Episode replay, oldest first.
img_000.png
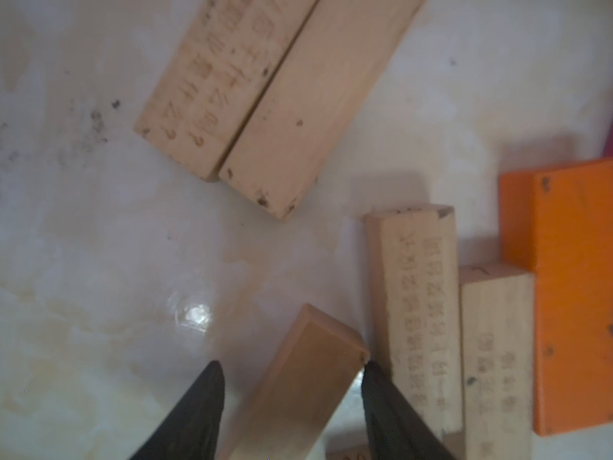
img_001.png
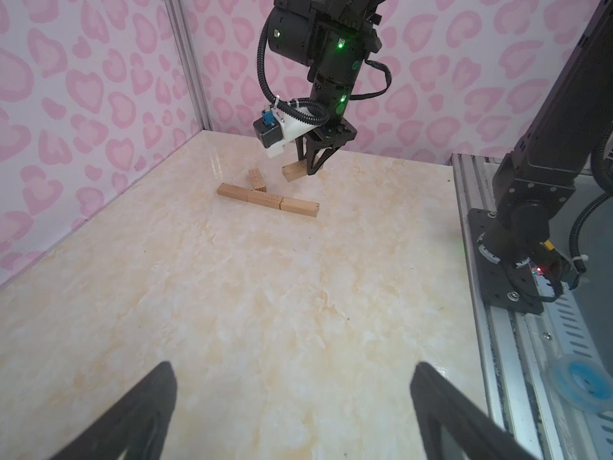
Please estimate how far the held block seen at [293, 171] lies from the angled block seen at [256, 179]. ~5.6 inches
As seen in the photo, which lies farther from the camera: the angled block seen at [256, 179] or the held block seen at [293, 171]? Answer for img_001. The angled block
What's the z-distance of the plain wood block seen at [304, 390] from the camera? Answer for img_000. ~3.5 inches
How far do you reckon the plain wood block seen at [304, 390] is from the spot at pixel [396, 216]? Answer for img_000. ~2.5 inches
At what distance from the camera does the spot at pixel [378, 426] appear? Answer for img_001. ~11.2 inches
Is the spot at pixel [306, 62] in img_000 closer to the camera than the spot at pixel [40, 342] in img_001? Yes
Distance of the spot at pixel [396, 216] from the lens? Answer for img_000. ~3.2 inches
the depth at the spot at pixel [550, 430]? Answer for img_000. ~3.8 inches
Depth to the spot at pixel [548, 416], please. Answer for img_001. ~11.6 inches
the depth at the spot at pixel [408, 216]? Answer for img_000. ~3.2 inches
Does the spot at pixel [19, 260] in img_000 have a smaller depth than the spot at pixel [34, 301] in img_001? Yes
